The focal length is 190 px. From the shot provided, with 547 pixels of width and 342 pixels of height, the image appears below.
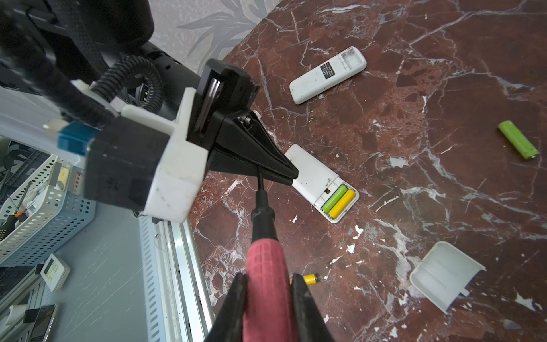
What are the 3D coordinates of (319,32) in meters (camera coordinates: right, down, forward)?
(0.119, -0.294, 0.433)

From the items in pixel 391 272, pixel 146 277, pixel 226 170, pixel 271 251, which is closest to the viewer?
pixel 271 251

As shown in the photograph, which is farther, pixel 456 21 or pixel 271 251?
pixel 456 21

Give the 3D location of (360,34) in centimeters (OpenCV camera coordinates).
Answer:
(18.3, -25.2, 37.5)

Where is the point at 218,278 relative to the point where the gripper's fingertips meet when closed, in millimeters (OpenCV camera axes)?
(-76, 109, 218)

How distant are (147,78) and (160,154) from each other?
85 millimetres

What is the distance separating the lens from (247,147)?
161mm

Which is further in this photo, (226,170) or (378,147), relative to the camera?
(378,147)

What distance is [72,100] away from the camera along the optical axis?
7.9cm

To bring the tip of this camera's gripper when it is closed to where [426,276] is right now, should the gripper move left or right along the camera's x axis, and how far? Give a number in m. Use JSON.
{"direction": "right", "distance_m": 0.166}

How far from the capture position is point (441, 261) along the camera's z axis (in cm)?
19.7

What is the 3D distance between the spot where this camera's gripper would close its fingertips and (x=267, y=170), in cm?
9.7

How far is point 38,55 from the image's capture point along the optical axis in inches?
2.58

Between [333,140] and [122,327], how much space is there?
496 millimetres

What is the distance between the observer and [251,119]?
187 mm

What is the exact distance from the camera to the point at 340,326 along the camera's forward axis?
219 mm

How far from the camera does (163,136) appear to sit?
0.317 feet

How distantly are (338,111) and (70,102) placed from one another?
1.084ft

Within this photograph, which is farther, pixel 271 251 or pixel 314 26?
pixel 314 26

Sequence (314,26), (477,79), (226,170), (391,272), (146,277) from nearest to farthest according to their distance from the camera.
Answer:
(226,170)
(391,272)
(477,79)
(146,277)
(314,26)

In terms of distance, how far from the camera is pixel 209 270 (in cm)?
32.5

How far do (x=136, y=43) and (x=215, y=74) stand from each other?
0.068 meters

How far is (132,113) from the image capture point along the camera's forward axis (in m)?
0.097

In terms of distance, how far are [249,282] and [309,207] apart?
8.64 inches

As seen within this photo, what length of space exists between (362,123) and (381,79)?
0.083 metres

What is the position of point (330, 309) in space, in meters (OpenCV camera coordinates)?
(0.077, 0.153, 0.229)

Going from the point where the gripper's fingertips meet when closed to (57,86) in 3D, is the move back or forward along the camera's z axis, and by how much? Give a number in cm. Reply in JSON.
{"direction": "back", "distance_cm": 2.2}
